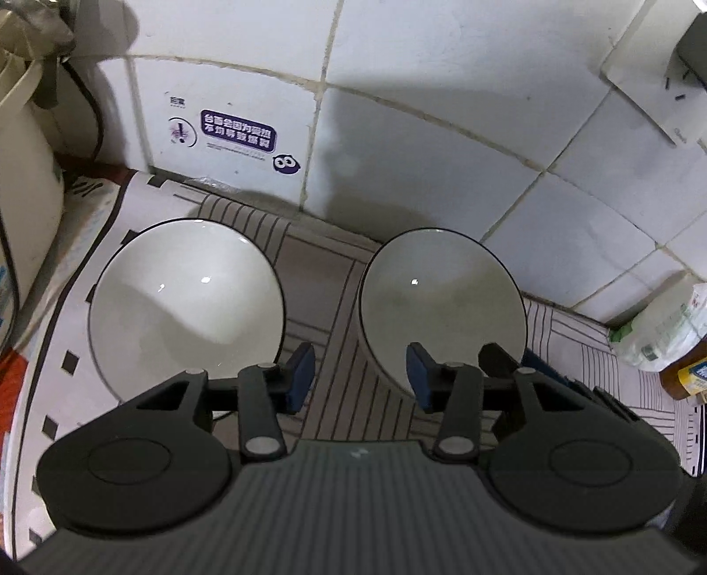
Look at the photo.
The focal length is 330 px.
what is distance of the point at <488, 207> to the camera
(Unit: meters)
Roughly 0.225 m.

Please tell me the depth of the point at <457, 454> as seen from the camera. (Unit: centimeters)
Roughly 5.7 cm.

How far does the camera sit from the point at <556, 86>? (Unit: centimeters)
Roughly 13.4 cm.

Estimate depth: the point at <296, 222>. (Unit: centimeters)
Roughly 26.5 cm.

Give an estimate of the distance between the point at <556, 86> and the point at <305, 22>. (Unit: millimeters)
Roughly 139 mm.

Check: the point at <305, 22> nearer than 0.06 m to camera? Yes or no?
No.

